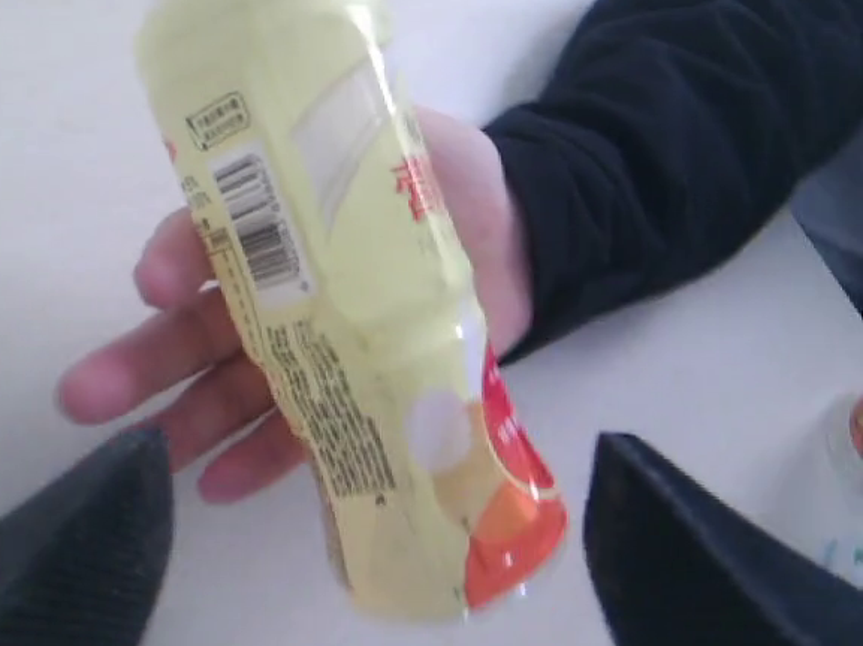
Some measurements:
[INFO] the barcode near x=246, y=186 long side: 23 mm
